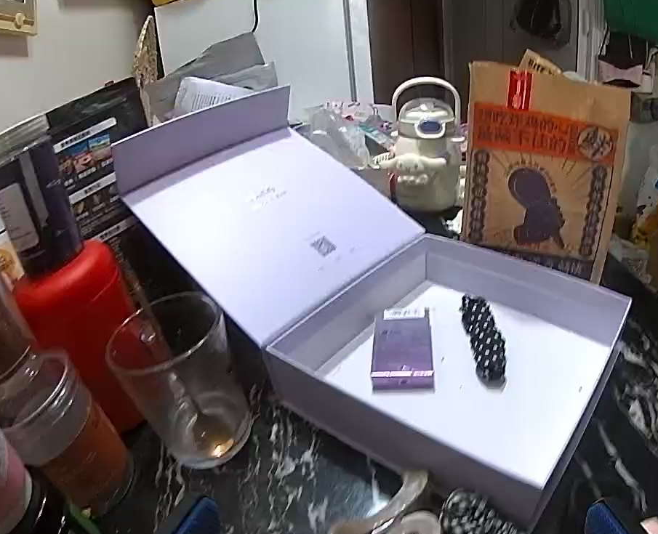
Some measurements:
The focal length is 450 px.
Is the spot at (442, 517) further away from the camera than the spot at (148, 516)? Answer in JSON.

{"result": false}

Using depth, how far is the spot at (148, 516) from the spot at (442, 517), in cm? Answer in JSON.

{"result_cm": 21.5}

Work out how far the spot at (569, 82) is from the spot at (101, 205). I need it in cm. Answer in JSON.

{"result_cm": 44.2}

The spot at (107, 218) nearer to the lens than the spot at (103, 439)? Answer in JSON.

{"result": false}

